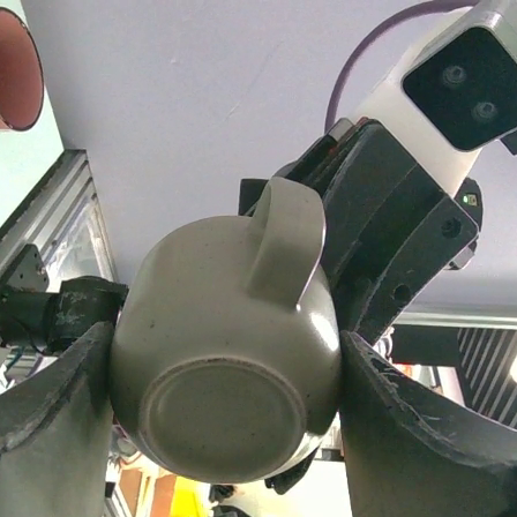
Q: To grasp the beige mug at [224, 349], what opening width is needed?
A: roughly 5.3 centimeters
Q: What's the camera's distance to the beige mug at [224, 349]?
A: Estimated at 10.3 centimeters.
